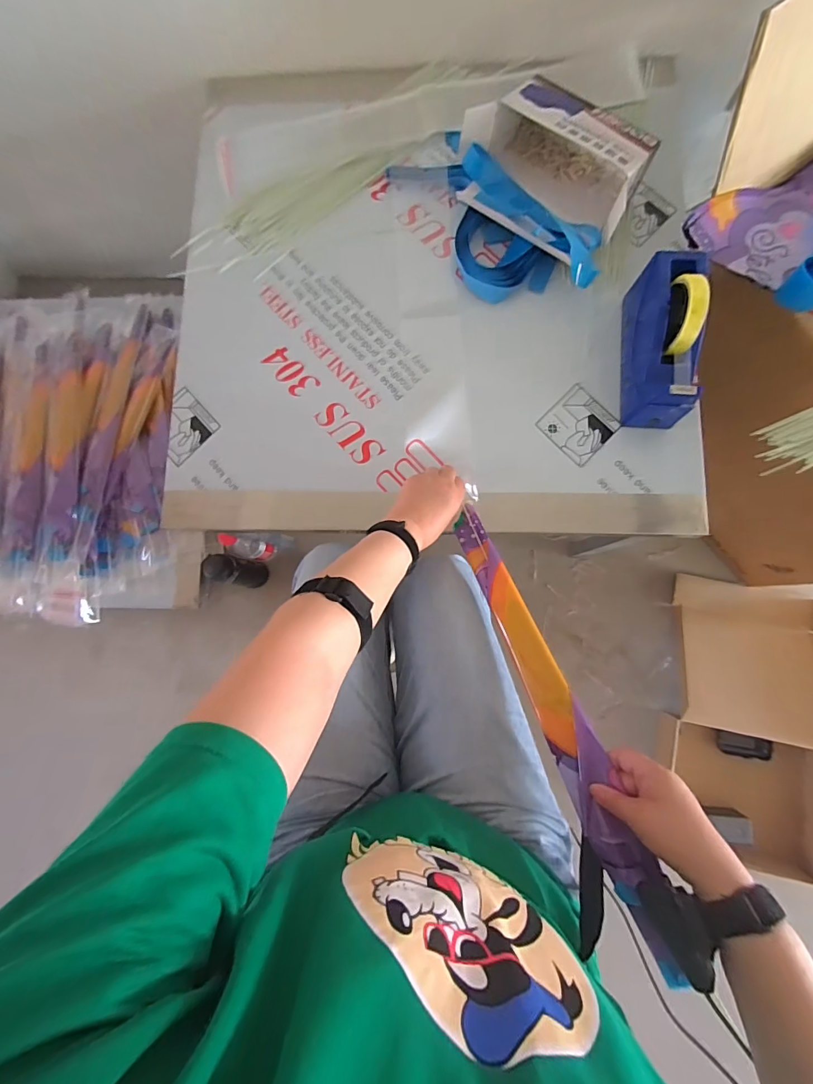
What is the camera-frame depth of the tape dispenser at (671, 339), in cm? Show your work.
Edges: (669, 250), (657, 429)
True span parallel to the image plane ≈ 23.6 cm
Span in the image = √((669 − 657)² + (429 − 250)²) = 179 px
Focal length ≈ 430 px
Distance = focal length × true span / span in the image = 430 × 23.6 / 179 = 56.7 cm
